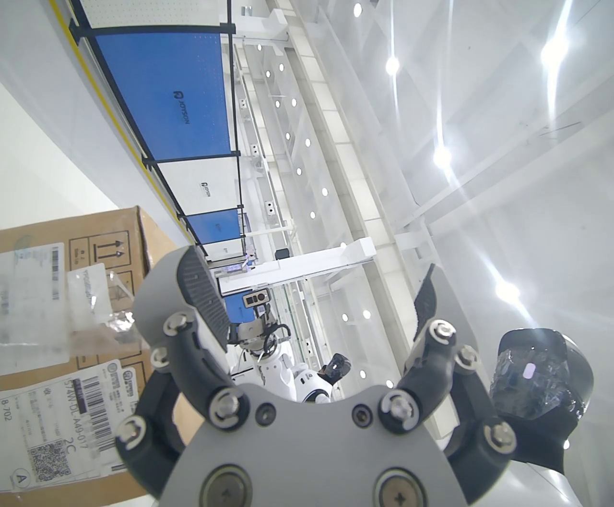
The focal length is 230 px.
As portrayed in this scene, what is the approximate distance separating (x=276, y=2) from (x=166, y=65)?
27.096 feet

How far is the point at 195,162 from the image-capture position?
2939mm

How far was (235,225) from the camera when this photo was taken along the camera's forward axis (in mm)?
4777

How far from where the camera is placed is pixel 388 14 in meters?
5.083

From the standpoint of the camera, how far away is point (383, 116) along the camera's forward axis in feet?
19.772

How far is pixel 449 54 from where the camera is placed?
14.173ft

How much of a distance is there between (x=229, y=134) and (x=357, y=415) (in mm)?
3190

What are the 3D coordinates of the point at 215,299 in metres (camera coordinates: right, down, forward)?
(-0.047, 0.022, 0.108)

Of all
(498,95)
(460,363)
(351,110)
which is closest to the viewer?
(460,363)

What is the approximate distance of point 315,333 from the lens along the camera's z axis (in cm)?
767.9

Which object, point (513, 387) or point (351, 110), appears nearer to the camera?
point (513, 387)

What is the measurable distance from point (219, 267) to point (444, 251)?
5.859 m

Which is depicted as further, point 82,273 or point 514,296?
point 514,296

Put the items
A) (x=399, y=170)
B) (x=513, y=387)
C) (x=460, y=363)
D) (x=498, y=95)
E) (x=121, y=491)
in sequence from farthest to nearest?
(x=399, y=170) → (x=498, y=95) → (x=513, y=387) → (x=121, y=491) → (x=460, y=363)

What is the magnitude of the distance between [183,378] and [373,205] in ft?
22.660

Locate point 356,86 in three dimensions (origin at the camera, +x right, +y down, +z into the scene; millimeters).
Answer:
(1216, -4716, 6316)

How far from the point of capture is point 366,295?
691.0cm

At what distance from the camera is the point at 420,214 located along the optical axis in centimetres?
564.6

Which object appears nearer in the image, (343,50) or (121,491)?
(121,491)

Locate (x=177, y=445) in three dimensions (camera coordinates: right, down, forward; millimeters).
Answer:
(-41, 58, 65)

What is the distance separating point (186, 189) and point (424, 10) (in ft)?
19.957

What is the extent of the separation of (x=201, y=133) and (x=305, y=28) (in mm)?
7462

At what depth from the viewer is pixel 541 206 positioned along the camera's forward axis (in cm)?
373.3
